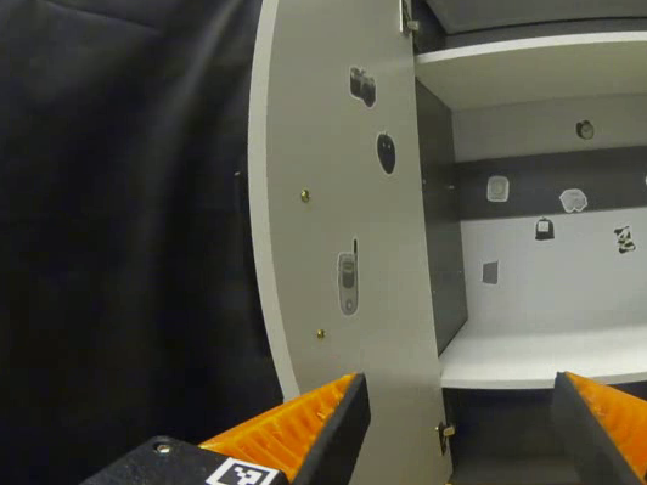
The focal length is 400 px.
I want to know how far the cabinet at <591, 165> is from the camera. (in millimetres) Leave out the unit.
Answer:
509
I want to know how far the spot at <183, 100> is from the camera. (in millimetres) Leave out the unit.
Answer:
698
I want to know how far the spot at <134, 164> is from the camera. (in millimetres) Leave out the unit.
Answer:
636
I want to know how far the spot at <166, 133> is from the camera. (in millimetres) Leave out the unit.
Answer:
679
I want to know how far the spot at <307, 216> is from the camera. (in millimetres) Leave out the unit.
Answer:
240
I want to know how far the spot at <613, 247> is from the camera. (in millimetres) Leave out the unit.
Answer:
503
